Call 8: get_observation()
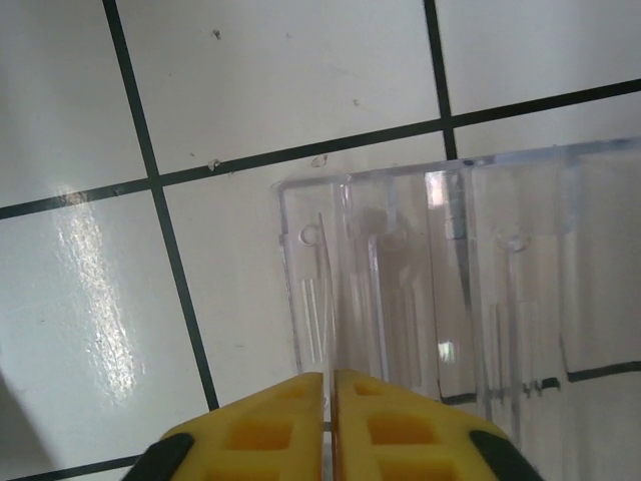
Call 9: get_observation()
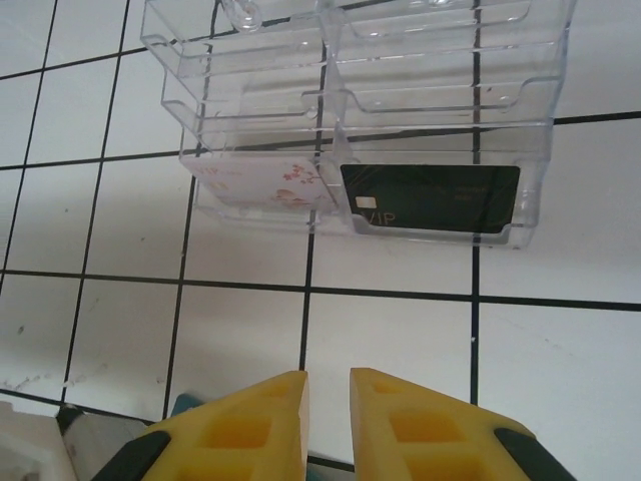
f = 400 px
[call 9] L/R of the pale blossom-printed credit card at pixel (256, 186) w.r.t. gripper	left
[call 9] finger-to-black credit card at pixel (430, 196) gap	0.135 metres
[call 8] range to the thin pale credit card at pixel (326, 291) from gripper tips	0.049 metres
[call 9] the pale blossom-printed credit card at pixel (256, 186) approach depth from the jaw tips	0.166 metres
